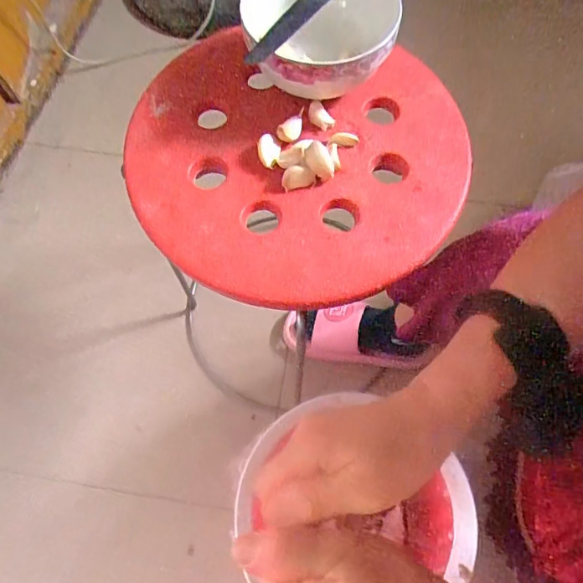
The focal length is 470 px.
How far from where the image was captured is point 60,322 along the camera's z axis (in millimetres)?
851

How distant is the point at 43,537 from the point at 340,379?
0.528 m

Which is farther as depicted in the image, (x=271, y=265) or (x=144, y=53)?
(x=144, y=53)

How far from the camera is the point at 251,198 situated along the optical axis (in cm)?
39.5

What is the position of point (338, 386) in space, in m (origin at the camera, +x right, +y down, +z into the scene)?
(0.078, 0.157, 0.767)

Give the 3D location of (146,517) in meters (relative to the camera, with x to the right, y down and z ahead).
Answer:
(-0.237, 0.369, 0.761)

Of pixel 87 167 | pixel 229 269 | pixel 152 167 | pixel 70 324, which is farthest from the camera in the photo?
pixel 87 167

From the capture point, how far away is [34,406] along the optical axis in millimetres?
818

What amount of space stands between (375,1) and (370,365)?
0.509m

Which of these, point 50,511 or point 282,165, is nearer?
point 282,165

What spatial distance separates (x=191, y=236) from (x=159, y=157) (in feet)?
0.270

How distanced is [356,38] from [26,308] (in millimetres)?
744

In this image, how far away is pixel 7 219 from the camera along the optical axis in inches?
35.56

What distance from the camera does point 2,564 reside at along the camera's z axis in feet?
2.307

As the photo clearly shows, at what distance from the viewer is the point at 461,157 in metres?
0.414

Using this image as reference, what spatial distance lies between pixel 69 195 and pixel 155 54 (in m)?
0.412

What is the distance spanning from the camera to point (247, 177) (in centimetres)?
40.1

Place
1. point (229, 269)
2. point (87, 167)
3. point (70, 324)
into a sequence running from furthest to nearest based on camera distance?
point (87, 167) > point (70, 324) > point (229, 269)

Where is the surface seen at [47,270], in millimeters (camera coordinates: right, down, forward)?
(-461, -40, 879)

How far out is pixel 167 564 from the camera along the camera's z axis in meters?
0.735

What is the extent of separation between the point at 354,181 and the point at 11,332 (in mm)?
750

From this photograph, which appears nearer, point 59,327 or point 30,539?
point 30,539

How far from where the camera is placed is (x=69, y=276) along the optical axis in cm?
86.6
